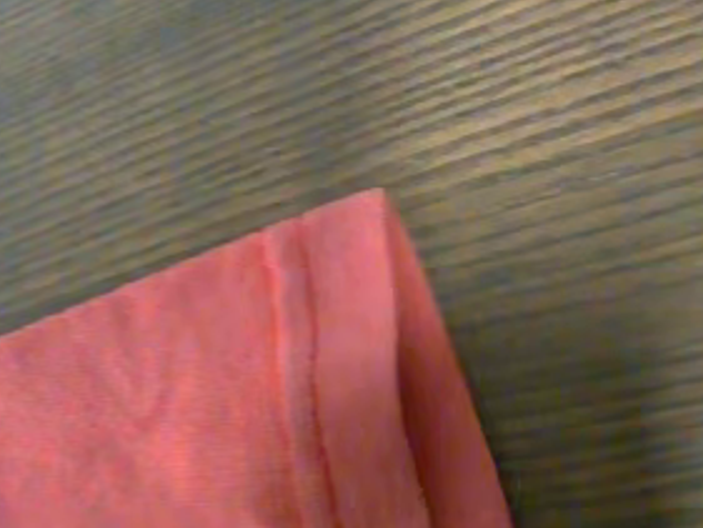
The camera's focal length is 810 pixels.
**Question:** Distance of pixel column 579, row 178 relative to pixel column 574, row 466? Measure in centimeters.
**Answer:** 3.9cm

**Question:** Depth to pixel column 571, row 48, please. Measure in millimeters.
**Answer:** 118mm

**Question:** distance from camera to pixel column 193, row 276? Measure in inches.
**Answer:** 4.9in

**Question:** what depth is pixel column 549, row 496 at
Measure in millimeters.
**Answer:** 102mm

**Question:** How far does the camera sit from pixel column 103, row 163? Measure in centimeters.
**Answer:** 13.7cm

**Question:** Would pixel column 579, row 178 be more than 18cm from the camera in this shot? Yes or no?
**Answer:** No

